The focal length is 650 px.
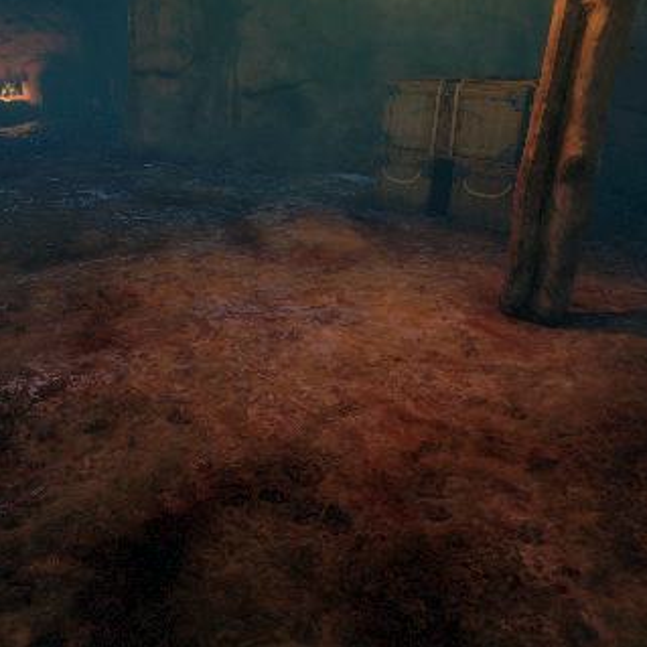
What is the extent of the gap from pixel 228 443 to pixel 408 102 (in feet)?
21.7

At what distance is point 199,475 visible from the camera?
3490 mm

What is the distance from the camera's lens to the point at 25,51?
67.6 ft

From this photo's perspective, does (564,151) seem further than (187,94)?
No

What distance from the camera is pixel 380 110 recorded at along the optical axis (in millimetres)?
12502

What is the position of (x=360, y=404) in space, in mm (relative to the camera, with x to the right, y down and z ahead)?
(219, 541, 4264)

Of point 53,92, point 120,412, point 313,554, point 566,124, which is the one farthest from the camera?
point 53,92

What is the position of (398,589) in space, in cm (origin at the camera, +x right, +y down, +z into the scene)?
(32, 119, 287)

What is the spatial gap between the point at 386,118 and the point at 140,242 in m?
3.93

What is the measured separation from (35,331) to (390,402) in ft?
9.14

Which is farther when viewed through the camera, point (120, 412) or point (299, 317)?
point (299, 317)

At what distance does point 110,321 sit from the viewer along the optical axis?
5239 mm

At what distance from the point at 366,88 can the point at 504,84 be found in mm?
4905

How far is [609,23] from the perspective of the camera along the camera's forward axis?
16.1 feet

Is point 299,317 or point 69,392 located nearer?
point 69,392

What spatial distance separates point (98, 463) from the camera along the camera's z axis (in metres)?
3.46

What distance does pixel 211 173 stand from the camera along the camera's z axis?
12030mm

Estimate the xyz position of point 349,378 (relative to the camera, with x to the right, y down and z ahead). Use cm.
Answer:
(16, 40, 458)

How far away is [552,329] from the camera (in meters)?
5.71

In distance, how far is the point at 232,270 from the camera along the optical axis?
6.61 metres

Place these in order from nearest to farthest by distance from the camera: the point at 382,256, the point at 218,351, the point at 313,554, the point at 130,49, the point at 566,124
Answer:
the point at 313,554 → the point at 218,351 → the point at 566,124 → the point at 382,256 → the point at 130,49

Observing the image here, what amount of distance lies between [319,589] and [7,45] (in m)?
22.5

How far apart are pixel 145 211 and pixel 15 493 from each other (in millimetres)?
6292
